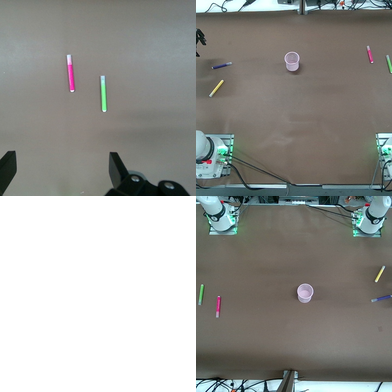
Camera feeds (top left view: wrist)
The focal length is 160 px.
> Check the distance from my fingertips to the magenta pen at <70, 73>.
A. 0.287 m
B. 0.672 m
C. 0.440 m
C
